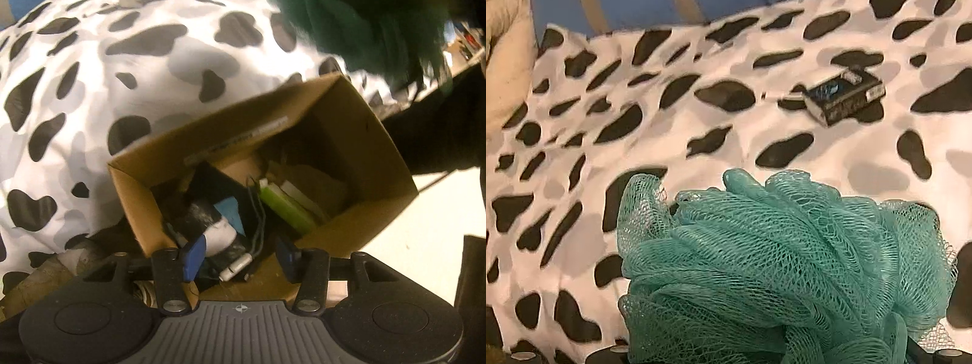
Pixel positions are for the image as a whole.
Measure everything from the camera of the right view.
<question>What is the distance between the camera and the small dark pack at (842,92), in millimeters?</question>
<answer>Roughly 432 millimeters from the viewpoint.</answer>
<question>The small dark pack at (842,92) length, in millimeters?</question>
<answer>Roughly 79 millimeters at its longest.</answer>
